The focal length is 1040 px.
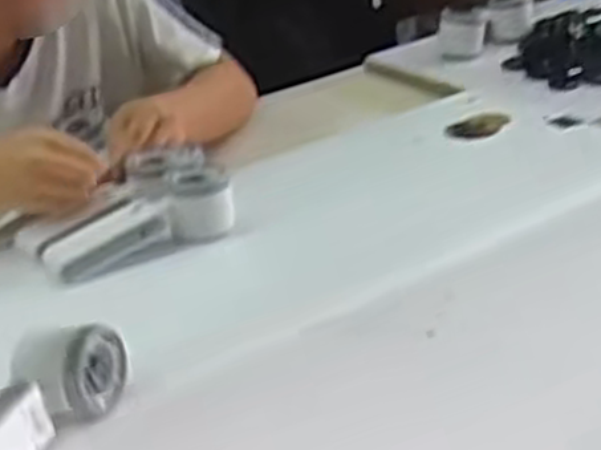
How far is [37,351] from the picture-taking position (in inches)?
26.73

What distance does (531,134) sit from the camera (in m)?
1.057

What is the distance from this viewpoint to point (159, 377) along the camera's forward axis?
0.740 m

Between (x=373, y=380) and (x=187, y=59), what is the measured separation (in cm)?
59.6

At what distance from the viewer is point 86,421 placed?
699 mm

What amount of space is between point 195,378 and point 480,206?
346 mm

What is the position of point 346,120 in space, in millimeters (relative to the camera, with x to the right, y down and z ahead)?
(60, -134, 1340)

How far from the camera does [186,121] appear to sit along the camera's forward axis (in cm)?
120.5

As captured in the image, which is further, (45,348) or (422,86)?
(422,86)

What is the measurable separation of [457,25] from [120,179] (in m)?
0.552

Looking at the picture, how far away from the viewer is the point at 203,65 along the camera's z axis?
1.228 meters

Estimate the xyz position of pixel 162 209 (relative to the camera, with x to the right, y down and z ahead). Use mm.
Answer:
(-116, -13, 919)

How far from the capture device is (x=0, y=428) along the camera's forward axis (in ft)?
2.075

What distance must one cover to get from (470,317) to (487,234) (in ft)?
0.680

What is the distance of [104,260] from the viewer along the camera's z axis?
898 mm

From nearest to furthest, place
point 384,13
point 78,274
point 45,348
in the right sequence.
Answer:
point 45,348 < point 78,274 < point 384,13

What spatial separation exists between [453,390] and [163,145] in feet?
1.370

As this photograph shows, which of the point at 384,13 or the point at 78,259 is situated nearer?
the point at 78,259

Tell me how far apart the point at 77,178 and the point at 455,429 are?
0.404m

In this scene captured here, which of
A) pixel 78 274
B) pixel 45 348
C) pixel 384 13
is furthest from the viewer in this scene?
pixel 384 13

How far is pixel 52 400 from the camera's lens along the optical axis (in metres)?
0.673

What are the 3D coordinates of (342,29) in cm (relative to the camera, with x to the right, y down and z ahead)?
(5.8, -26.2, 141.4)

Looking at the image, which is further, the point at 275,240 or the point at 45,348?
the point at 275,240
